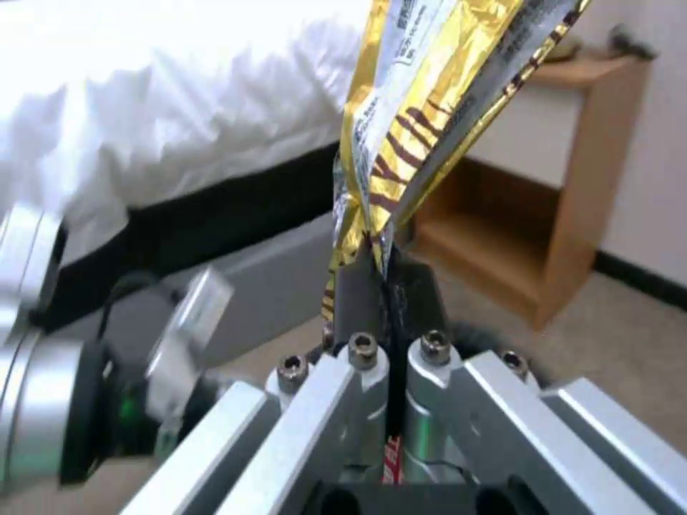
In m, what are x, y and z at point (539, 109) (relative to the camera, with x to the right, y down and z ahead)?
(0.404, -0.234, 0.722)

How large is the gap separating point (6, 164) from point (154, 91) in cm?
20.4

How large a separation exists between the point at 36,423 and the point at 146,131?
1.453ft

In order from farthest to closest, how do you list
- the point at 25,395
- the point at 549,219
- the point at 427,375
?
1. the point at 549,219
2. the point at 25,395
3. the point at 427,375

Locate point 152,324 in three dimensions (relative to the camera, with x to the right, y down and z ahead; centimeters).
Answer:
(-38.7, 9.7, 69.9)

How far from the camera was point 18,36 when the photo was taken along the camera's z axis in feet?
1.618

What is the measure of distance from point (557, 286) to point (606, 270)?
0.274 metres

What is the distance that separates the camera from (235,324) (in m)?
0.787

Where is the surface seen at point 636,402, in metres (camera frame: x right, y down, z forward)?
(0.583, 0.214, 0.696)

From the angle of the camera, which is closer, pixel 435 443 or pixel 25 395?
pixel 435 443

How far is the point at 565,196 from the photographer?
72.6cm

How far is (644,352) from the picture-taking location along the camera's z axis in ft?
2.580

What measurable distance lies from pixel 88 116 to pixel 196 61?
6.88 inches

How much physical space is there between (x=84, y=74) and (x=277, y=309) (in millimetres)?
491

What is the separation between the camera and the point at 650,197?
2.875 ft

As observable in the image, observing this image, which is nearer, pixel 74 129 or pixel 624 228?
pixel 74 129

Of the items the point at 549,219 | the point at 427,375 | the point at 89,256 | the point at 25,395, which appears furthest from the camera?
the point at 549,219

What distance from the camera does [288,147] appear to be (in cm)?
76.4

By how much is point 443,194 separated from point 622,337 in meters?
0.529

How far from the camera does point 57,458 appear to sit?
0.207m

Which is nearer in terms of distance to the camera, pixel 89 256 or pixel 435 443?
pixel 435 443

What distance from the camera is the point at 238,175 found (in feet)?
2.363

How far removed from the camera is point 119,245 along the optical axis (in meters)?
0.628
